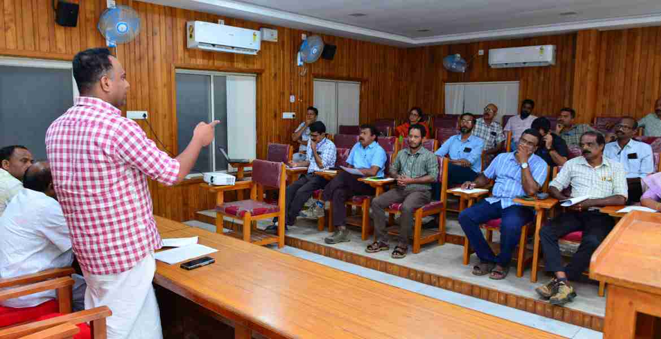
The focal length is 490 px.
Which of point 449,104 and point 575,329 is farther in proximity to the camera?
point 449,104

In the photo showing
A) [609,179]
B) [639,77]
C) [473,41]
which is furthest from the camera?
[473,41]

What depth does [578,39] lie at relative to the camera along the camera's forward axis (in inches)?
293

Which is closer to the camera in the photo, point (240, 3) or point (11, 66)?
point (11, 66)

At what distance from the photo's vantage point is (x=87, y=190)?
5.18 ft

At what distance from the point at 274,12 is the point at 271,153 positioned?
196 cm

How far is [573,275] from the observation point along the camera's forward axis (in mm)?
3410

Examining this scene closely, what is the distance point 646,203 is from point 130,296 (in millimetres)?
3326

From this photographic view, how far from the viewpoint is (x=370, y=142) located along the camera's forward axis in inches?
202

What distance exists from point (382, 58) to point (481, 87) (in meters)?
1.90

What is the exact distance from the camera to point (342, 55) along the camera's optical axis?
26.9 ft

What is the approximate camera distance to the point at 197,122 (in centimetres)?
644

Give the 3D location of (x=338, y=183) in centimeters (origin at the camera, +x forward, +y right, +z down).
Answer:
(488, 8, 14)

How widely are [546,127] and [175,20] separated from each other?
4.42 meters

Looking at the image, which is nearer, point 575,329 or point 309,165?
point 575,329

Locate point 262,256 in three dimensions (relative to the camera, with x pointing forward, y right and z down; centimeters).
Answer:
(228, -32, 41)

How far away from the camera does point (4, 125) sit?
15.9 feet

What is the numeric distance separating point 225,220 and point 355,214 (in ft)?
5.00

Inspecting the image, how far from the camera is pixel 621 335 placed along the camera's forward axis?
3.67 feet

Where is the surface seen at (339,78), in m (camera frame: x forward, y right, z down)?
(8.25, 0.15, -1.55)

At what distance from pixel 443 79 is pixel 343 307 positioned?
27.0 ft

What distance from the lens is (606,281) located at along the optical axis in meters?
1.10

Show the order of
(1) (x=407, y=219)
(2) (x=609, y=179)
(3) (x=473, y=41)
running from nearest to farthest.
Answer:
(2) (x=609, y=179), (1) (x=407, y=219), (3) (x=473, y=41)
